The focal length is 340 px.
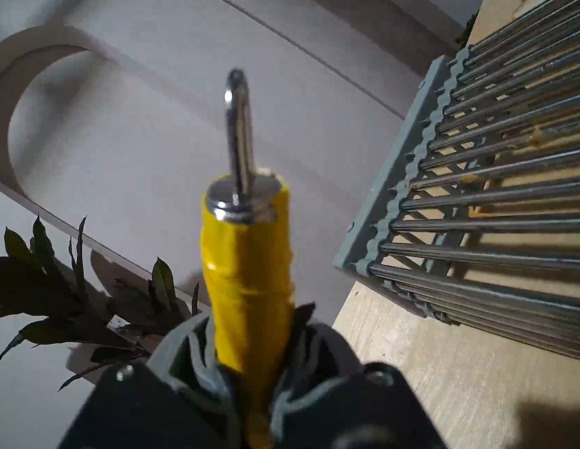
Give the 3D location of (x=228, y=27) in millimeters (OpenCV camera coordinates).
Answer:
(-279, -932, 1489)

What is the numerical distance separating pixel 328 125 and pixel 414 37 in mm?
985

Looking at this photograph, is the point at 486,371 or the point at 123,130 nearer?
the point at 486,371

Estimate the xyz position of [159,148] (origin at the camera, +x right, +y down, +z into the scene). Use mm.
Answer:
(-632, -370, 1563)

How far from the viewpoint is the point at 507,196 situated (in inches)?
6.15

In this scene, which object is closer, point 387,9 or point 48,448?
point 48,448

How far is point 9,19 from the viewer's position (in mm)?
1204

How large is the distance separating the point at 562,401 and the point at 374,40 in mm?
2160

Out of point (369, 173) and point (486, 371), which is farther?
point (369, 173)

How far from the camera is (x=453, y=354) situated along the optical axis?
231 mm

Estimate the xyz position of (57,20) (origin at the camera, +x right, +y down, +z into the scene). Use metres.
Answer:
(-1.043, -0.928, 1.272)

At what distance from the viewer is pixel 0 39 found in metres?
1.20

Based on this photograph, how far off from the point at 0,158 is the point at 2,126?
158 mm

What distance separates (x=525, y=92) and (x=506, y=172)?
54 millimetres

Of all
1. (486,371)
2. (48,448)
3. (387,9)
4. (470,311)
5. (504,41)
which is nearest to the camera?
(470,311)

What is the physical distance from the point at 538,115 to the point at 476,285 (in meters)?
0.10

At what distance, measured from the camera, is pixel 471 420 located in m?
0.19

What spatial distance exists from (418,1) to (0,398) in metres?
3.10

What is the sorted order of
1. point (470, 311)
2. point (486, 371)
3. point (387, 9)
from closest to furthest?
point (470, 311) → point (486, 371) → point (387, 9)

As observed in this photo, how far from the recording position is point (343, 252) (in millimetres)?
265

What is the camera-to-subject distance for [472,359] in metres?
0.21

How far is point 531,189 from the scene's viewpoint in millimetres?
143

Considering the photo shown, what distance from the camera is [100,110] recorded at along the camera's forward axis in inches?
58.65
